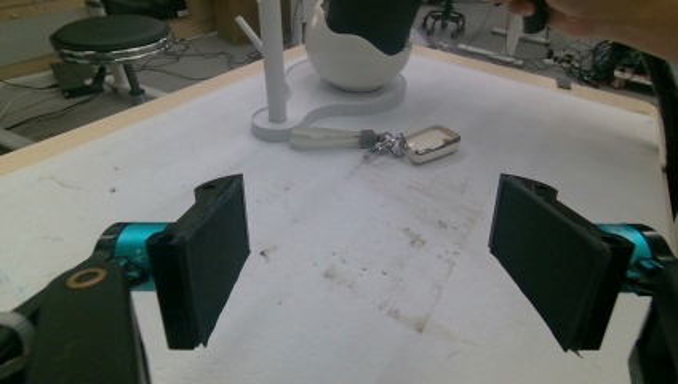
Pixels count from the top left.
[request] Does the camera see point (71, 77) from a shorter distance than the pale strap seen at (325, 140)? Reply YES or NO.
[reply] NO
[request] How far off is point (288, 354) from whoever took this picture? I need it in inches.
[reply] 7.8
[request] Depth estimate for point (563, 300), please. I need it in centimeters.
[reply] 7.7
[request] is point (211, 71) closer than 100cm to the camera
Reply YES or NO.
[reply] NO
